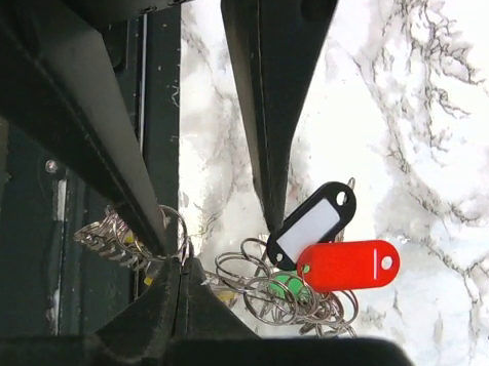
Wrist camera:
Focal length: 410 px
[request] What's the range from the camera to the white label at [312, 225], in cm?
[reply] ~18.3 cm.
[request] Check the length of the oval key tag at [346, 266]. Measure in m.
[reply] ~0.048 m.
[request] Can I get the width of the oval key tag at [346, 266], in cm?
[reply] ~2.2 cm.
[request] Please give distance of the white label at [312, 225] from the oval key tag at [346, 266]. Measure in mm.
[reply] ~23 mm.
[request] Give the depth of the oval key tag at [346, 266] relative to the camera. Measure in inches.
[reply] ~7.1 in.
